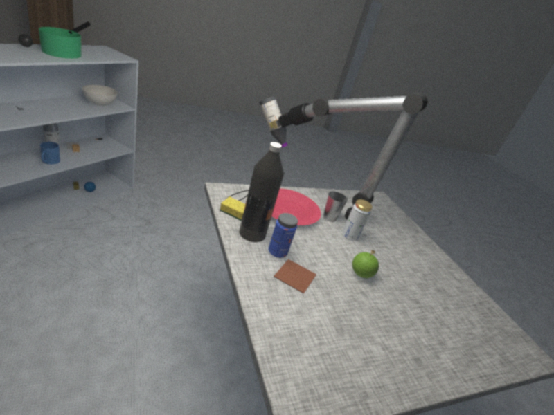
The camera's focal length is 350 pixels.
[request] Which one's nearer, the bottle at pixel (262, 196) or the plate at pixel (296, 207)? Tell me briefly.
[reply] That's the bottle.
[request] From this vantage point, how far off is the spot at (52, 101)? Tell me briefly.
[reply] Depth: 6.1 ft.
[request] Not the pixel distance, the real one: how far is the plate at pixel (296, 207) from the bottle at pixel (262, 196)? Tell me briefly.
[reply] They're about 1.1 ft apart.
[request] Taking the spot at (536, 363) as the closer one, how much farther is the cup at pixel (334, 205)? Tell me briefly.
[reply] The gap is 1.0 ft.
